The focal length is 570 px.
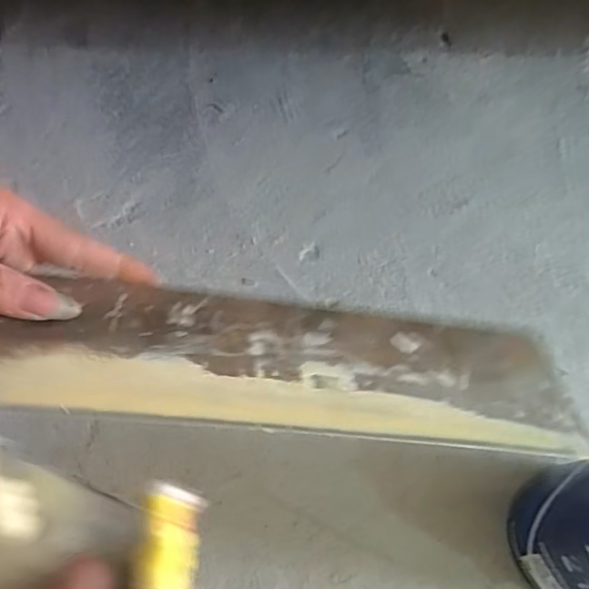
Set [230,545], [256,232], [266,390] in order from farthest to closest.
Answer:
1. [256,232]
2. [230,545]
3. [266,390]

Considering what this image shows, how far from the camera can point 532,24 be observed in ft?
2.940

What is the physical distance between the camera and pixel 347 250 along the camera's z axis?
2.273 ft

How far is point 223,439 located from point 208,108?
40.1 centimetres

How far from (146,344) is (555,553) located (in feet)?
1.472

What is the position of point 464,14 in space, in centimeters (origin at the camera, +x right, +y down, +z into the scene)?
(20.1, -33.9, 88.0)

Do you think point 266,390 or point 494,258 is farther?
point 494,258

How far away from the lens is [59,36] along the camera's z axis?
720 mm

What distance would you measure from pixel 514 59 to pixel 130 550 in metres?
0.834

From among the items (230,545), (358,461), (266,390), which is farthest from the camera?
(358,461)

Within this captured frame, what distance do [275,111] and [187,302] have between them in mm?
493

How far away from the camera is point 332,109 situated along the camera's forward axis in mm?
764

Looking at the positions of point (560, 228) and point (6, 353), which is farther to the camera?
point (560, 228)

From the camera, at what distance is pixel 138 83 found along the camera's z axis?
2.365ft

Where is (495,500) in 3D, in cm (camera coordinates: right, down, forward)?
(20.0, 21.3, 58.7)

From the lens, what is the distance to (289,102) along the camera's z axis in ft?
2.470

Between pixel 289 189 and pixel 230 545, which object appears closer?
pixel 230 545

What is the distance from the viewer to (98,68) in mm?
714

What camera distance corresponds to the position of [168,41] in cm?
75.0

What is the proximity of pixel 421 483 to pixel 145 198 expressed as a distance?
1.425 ft

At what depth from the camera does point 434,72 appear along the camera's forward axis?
839mm

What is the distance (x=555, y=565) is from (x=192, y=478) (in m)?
0.340

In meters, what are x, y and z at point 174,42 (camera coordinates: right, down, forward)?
(-0.155, -0.290, 0.751)
